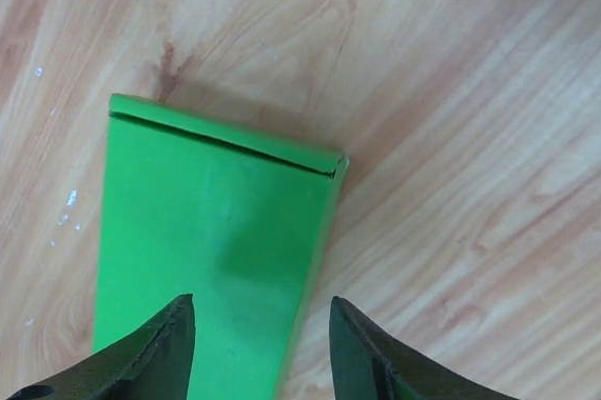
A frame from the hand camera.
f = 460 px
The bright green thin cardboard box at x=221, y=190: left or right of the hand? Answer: left
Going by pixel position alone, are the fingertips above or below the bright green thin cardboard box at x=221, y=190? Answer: below
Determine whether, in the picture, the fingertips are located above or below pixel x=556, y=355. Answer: above
